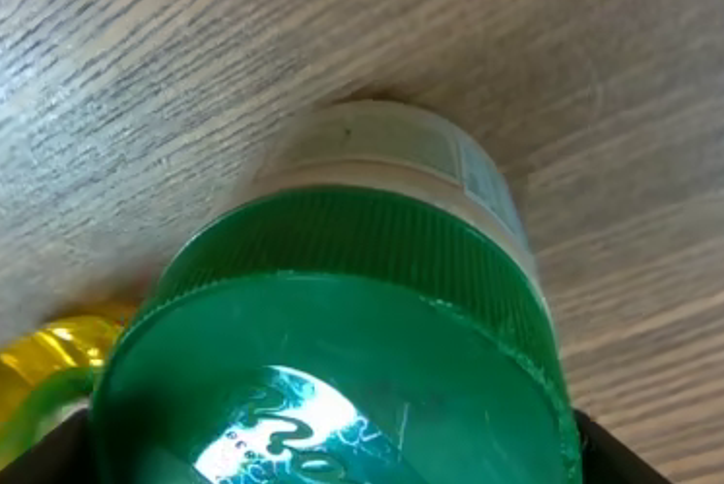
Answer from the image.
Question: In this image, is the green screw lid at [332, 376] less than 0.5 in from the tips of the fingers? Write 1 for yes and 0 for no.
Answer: 0

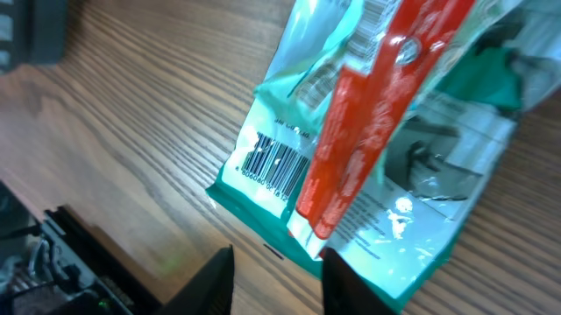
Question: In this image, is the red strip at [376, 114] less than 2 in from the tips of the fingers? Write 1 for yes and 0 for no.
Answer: 0

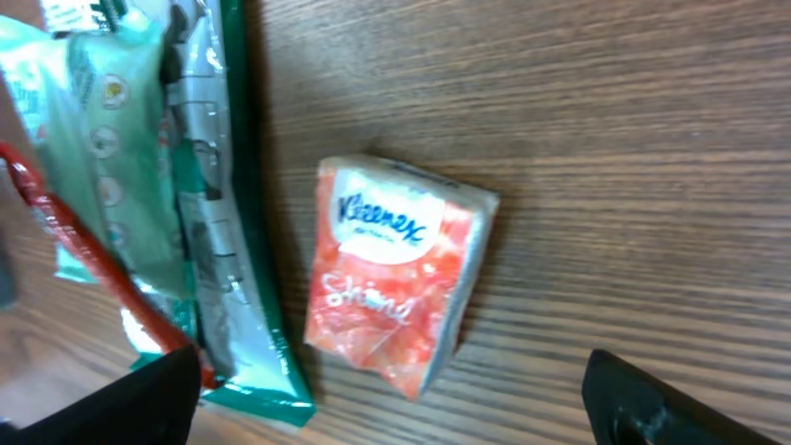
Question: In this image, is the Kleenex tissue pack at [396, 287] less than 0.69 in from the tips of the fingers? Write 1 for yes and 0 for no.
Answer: 0

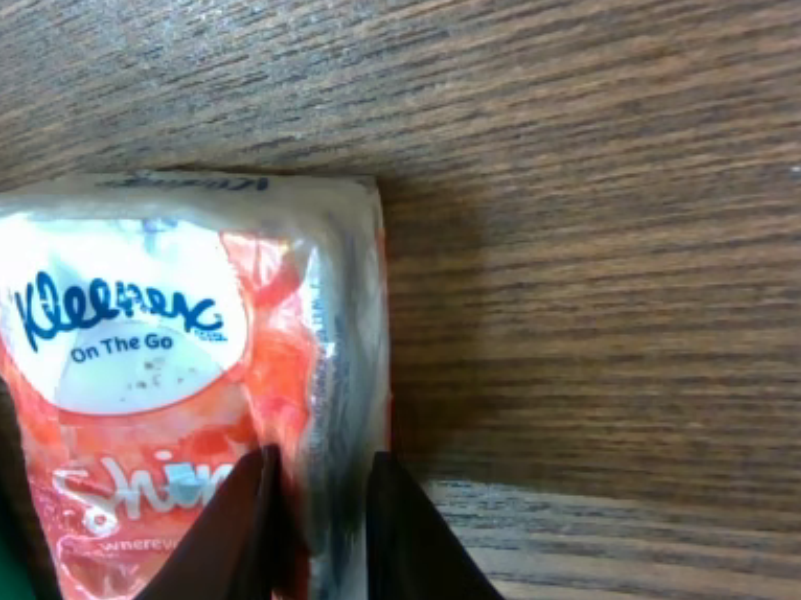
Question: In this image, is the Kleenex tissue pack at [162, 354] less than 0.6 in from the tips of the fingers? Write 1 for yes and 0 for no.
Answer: 0

